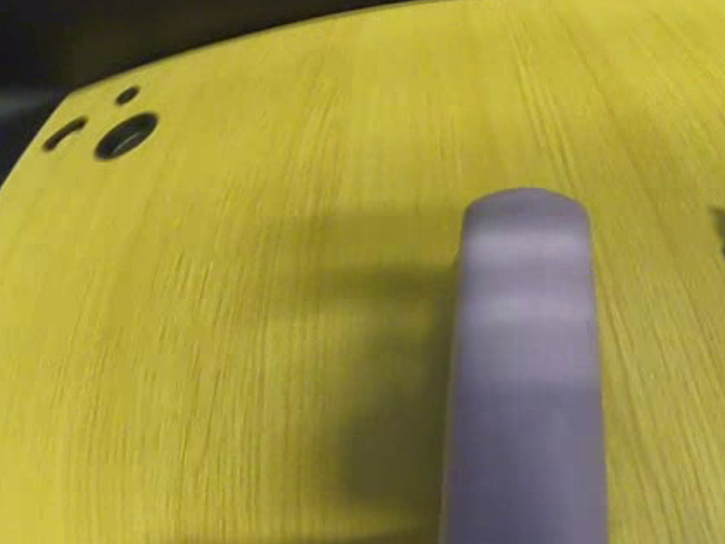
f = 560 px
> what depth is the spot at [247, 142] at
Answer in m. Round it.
~0.34 m
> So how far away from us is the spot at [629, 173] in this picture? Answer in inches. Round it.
~10 in
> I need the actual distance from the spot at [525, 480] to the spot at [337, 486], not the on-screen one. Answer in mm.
~121 mm
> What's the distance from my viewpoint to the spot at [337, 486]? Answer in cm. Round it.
~20 cm
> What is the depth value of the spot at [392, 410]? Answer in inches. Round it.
~8 in
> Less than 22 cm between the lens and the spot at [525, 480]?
Yes
